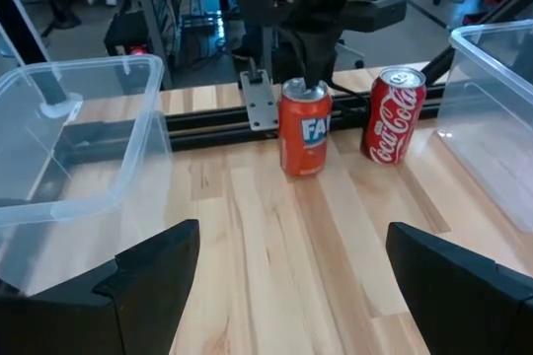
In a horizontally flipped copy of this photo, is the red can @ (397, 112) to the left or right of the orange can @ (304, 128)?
left
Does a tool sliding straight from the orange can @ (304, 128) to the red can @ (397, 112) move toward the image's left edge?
no
